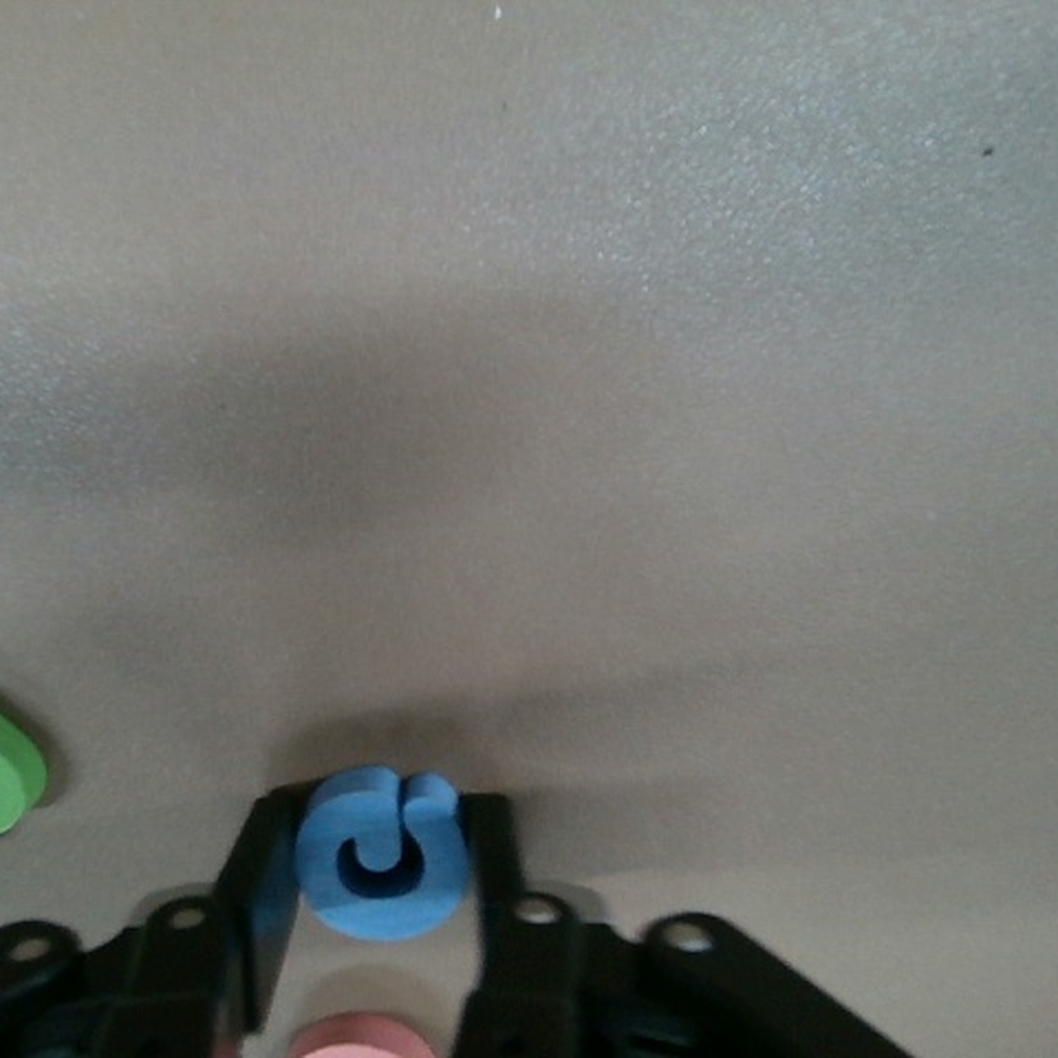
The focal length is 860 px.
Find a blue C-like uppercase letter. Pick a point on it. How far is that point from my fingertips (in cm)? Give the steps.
Where the fingertips would meet: at (379, 843), depth ≈ 16.4 cm
Blue C-like uppercase letter: at (375, 856), depth ≈ 14.7 cm
Ahead = object depth - fingertip depth = 14.7 - 16.4 = -1.7 cm
Right of the fingertips ≈ 0.1 cm
Down from the fingertips ≈ -0.4 cm
Distance = √(ahead² + right² + down²) = √((-1.7)² + 0.1² + (-0.4)²) = 1.7 cm
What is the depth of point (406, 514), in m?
0.14
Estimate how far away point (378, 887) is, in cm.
14.9
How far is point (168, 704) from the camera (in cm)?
15.3
